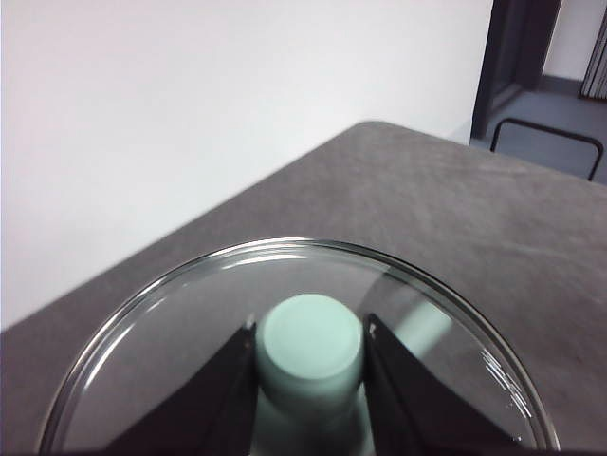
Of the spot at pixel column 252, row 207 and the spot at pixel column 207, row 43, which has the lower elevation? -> The spot at pixel column 252, row 207
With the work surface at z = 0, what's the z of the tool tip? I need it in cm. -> 30.5 centimeters
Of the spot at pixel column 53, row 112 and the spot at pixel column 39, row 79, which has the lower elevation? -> The spot at pixel column 53, row 112
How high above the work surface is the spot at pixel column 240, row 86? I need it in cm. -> 16.6 centimeters
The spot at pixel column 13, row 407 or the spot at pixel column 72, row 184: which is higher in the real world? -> The spot at pixel column 72, row 184
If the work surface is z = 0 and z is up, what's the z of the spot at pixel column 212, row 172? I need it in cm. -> 5.7 centimeters
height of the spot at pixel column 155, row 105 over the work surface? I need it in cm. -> 18.5 centimeters
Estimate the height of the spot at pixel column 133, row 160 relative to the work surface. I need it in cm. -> 12.9 centimeters
